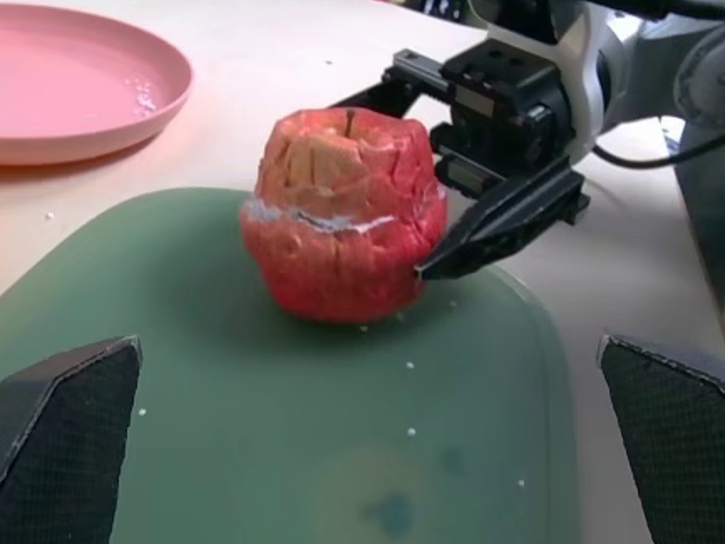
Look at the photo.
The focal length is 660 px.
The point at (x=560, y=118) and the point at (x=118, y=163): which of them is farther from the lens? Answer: the point at (x=118, y=163)
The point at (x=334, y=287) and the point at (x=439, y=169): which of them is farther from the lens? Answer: the point at (x=439, y=169)
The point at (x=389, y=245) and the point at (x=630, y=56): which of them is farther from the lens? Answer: the point at (x=630, y=56)
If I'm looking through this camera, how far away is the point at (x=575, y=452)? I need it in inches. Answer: 9.0 inches
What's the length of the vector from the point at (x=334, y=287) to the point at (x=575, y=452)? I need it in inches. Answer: 4.0 inches
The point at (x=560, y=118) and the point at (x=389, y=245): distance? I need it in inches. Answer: 3.8 inches
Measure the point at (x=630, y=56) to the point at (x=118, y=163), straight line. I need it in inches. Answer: 9.9 inches
